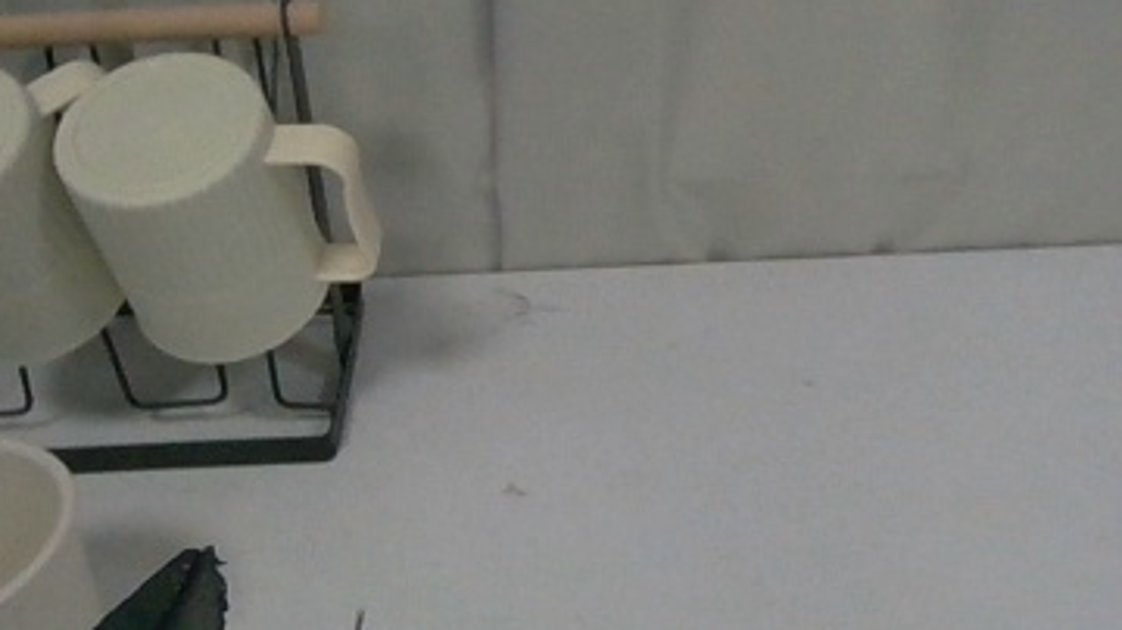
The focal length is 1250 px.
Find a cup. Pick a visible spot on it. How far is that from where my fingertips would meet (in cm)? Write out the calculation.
Where the fingertips would meet: pixel (675, 556), depth ≈ 10.0 cm
Cup: pixel (179, 166), depth ≈ 42.5 cm
Ahead = object depth - fingertip depth = 42.5 - 10.0 = 32.5 cm
Right of the fingertips ≈ -14.4 cm
Down from the fingertips ≈ -6.0 cm
Distance = √(ahead² + right² + down²) = √(32.5² + (-14.4)² + (-6.0)²) = 36.1 cm
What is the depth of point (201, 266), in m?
0.448
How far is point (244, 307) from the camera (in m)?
0.471
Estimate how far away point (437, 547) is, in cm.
47.8
